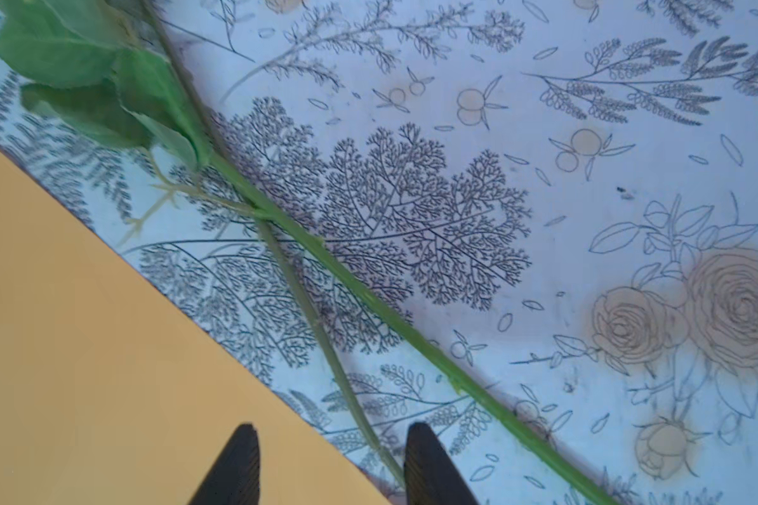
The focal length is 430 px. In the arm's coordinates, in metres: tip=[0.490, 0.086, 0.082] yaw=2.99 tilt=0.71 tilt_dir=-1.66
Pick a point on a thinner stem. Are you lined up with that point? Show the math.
Thinner stem: pixel (323, 339)
Where the gripper would land if lowered vertically: (336, 397)
Error right in the image: about -0.005 m
Error up in the image: about 0.019 m
Image right, in the arm's axes = (cos(yaw), sin(yaw)) = (cos(2.99), sin(2.99)) = (-0.989, 0.151)
Image up, in the arm's axes = (-sin(yaw), cos(yaw)) = (-0.151, -0.989)
Move = error right * image right + error up * image up = -0.005 * (-0.989, 0.151) + 0.019 * (-0.151, -0.989) = (0.002, -0.020) m
New position = tip + move = (0.490, 0.086) + (0.002, -0.020) = (0.492, 0.066) m
Distance to move = sqrt(0.002^2 + (-0.020)^2) = 0.02010 m
Lined up (within 0.02 m)? 0.02010 >= 0.02, so no
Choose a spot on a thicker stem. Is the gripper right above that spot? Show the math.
Thicker stem: pixel (508, 422)
Where the gripper would land if lowered vertically: (336, 397)
Error right in the image: about 0.061 m
Error up in the image: about -0.007 m
Image right, in the arm's axes = (cos(yaw), sin(yaw)) = (cos(2.99), sin(2.99)) = (-0.989, 0.151)
Image up, in the arm's axes = (-sin(yaw), cos(yaw)) = (-0.151, -0.989)
Move = error right * image right + error up * image up = 0.061 * (-0.989, 0.151) + (-0.007) * (-0.151, -0.989) = (-0.059, 0.016) m
New position = tip + move = (0.490, 0.086) + (-0.059, 0.016) = (0.431, 0.102) m
Distance to move = sqrt((-0.059)^2 + 0.016^2) = 0.061 m
Lined up (within 0.02 m)? 0.061 >= 0.02, so no
